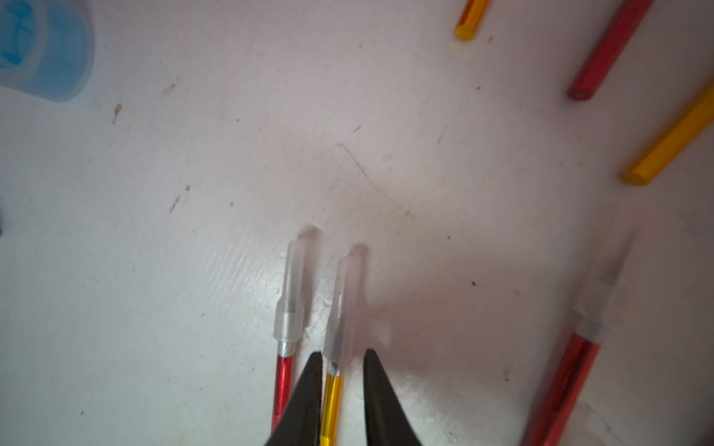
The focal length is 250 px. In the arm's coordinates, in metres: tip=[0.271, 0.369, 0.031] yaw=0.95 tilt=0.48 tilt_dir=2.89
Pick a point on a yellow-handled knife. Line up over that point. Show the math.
Yellow-handled knife: at (331, 394)
Spot straight below the gripper: (352, 345)
Offset right in the picture ≈ -0.008 m
Offset up in the picture ≈ -0.021 m
Picture right, in the arm's axes = (cos(yaw), sin(yaw)) = (cos(0.95), sin(0.95)) = (0.582, 0.813)
Picture up, in the arm's axes = (-sin(yaw), cos(yaw)) = (-0.813, 0.582)
Move = offset right × picture right + offset up × picture up = -0.008 × (0.582, 0.813) + (-0.021) × (-0.813, 0.582) = (0.012, -0.019) m
Goal = tip + move = (0.271, 0.369) + (0.012, -0.019) = (0.283, 0.350) m
Distance to move = √(0.012² + (-0.019)²) = 0.022 m
Lined up before moving (within 0.02 m)? 0.022 ≥ 0.02, so no
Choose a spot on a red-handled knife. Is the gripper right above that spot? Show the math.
Red-handled knife: at (283, 381)
Spot straight below the gripper: (352, 345)
Offset right in the picture ≈ -0.032 m
Offset up in the picture ≈ -0.018 m
Picture right, in the arm's axes = (cos(yaw), sin(yaw)) = (cos(0.95), sin(0.95)) = (0.582, 0.813)
Picture up, in the arm's axes = (-sin(yaw), cos(yaw)) = (-0.813, 0.582)
Move = offset right × picture right + offset up × picture up = -0.032 × (0.582, 0.813) + (-0.018) × (-0.813, 0.582) = (-0.004, -0.036) m
Goal = tip + move = (0.271, 0.369) + (-0.004, -0.036) = (0.267, 0.333) m
Distance to move = √((-0.004)² + (-0.036)²) = 0.036 m
Lined up (within 0.02 m)? 0.036 ≥ 0.02, so no
